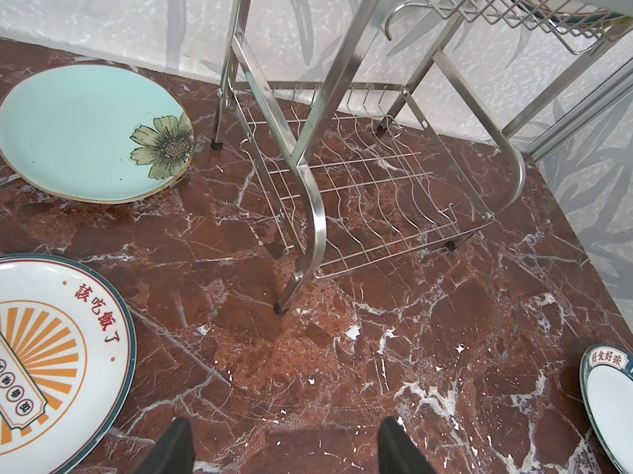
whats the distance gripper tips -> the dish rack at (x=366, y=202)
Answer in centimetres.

44.9 centimetres

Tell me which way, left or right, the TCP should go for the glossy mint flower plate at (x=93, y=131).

Left

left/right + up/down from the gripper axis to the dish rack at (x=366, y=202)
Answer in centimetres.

Right by 12.2 centimetres; down by 8.4 centimetres

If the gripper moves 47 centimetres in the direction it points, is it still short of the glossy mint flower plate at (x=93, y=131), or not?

No

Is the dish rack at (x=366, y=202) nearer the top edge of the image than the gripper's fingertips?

Yes

